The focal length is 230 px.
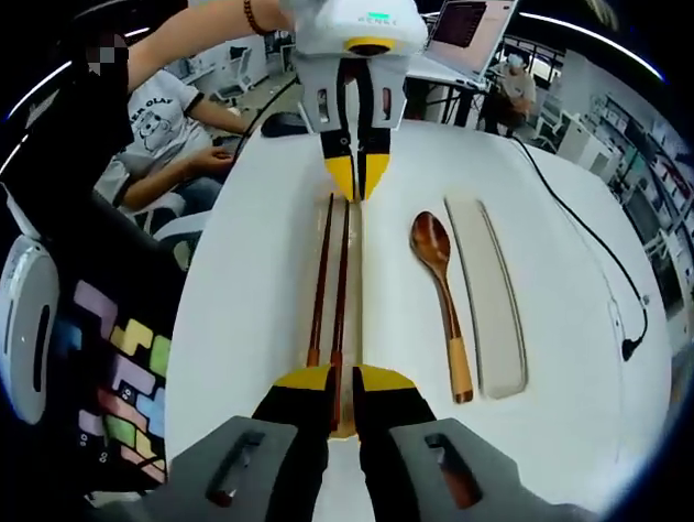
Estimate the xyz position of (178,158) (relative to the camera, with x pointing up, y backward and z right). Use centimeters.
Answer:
(31.0, -51.2, -50.7)

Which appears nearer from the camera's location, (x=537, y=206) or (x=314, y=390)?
(x=314, y=390)

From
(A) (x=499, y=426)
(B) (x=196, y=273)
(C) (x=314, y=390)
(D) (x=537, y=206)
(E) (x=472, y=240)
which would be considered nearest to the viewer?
(C) (x=314, y=390)

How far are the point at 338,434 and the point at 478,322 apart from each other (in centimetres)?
14.9

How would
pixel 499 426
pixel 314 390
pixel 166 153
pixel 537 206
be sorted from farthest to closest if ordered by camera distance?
1. pixel 166 153
2. pixel 537 206
3. pixel 499 426
4. pixel 314 390

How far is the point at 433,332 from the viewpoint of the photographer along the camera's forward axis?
0.577 feet

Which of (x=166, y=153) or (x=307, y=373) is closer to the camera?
(x=307, y=373)

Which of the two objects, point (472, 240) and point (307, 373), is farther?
point (472, 240)

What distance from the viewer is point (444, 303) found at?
0.190 meters

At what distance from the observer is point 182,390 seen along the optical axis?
5.45 inches

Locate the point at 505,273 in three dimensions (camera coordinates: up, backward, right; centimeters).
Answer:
(-1.3, -20.5, 16.8)

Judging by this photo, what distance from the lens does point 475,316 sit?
18.2 centimetres

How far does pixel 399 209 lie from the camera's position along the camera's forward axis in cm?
25.2

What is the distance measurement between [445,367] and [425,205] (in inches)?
7.07

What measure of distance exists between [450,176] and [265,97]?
3.038 meters

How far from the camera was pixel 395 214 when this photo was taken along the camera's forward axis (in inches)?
9.75

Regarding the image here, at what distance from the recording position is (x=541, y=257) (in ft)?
0.718

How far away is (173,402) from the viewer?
0.428 feet

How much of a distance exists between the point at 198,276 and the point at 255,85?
12.432 ft

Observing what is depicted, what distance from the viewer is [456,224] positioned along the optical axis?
24.1 centimetres

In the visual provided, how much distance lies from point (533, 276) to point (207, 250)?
368 mm

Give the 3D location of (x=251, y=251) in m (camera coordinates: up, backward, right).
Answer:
(0.009, -0.218, -0.095)

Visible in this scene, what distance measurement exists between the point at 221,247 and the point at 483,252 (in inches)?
11.07
